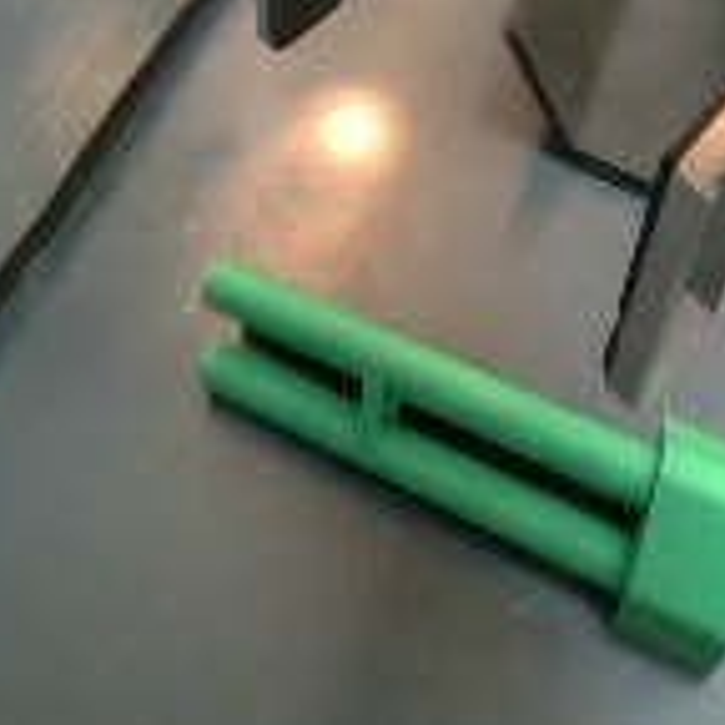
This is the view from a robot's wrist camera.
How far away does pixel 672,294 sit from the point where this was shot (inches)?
4.5 in
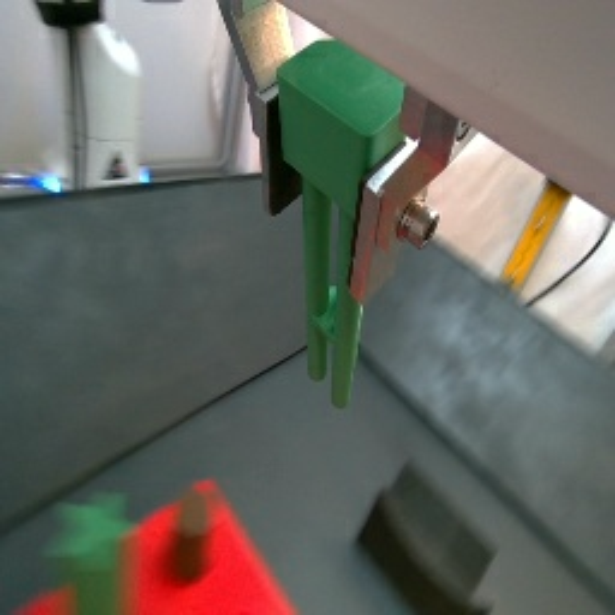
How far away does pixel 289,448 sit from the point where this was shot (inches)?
18.7 in
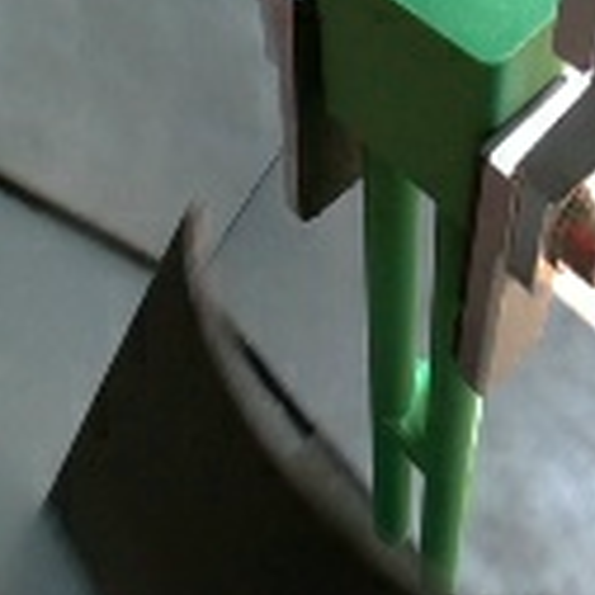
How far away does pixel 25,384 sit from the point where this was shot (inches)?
10.0 in
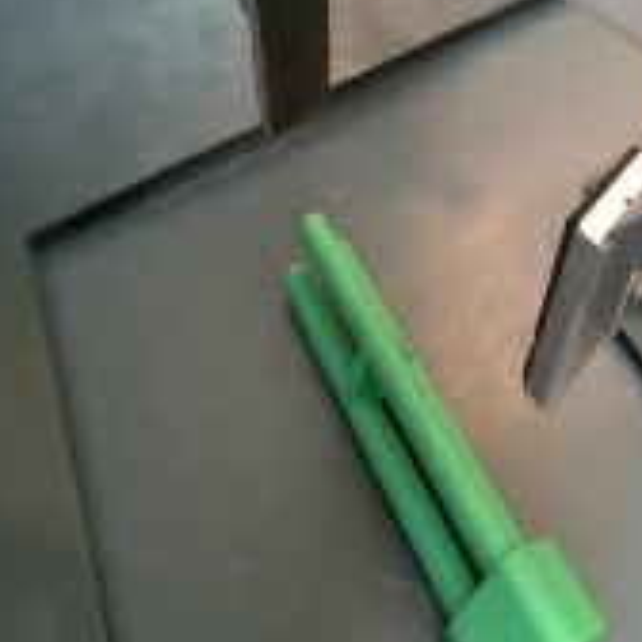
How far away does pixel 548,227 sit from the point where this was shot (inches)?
10.4 in
